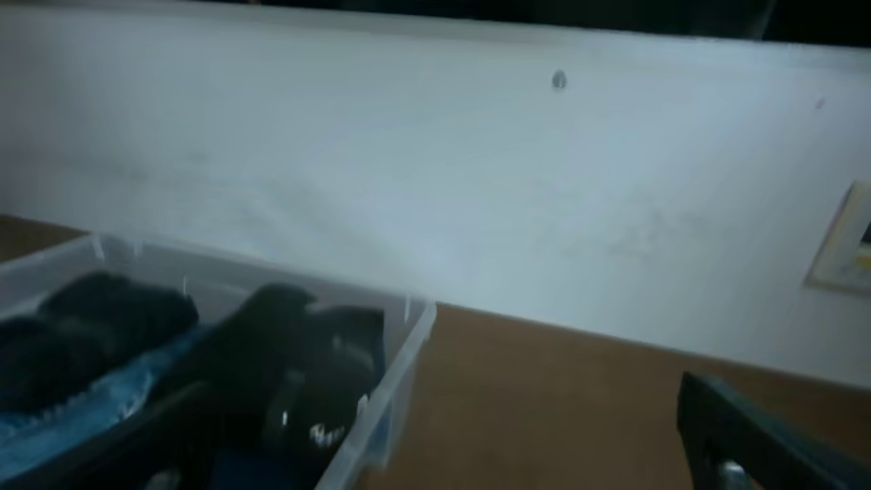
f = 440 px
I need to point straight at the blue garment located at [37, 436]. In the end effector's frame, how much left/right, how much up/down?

24.4 cm to the left and 14.9 cm down

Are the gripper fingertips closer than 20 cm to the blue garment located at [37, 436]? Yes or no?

no

